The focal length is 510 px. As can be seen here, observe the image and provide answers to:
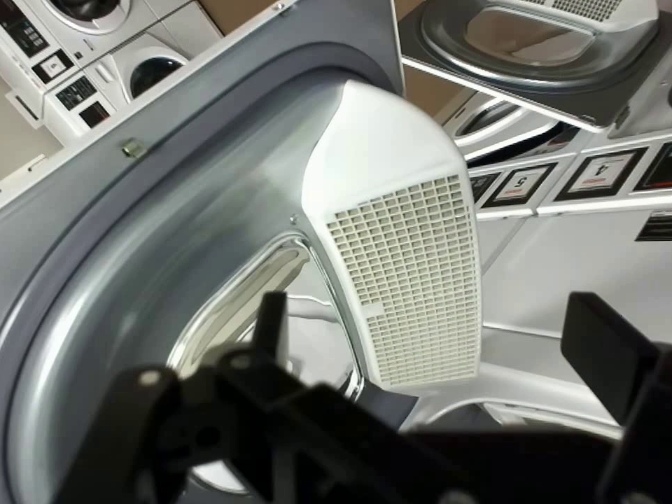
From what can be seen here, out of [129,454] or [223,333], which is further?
[223,333]

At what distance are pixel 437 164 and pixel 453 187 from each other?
1.21 inches

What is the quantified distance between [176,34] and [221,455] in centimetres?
409.3

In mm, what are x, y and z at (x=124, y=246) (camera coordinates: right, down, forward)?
(-114, -3, 275)

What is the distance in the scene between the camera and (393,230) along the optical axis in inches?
16.85

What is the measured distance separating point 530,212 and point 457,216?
1.985 ft

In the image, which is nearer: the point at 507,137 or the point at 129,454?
the point at 129,454

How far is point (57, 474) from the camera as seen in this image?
0.980ft

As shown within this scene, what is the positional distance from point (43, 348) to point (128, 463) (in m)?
0.225

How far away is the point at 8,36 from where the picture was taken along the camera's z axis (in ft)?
11.216

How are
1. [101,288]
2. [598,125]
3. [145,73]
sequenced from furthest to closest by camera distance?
[145,73] > [598,125] > [101,288]

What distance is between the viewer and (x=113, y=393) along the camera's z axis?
103mm

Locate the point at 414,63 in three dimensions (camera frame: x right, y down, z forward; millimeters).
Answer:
(200, -485, 1324)

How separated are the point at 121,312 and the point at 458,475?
0.881ft

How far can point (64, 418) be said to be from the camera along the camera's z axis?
0.292 m

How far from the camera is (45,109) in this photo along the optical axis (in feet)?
12.059

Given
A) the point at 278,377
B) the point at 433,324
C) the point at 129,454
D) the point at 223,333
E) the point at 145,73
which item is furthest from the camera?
the point at 145,73

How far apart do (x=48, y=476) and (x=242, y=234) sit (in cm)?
18.8

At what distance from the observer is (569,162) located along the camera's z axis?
1044 millimetres

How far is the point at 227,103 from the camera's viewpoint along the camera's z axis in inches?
12.10

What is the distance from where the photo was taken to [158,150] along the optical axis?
0.932 feet

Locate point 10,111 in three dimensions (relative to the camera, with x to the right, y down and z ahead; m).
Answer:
(-2.573, -1.112, 4.032)

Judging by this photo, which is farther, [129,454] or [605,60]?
[605,60]
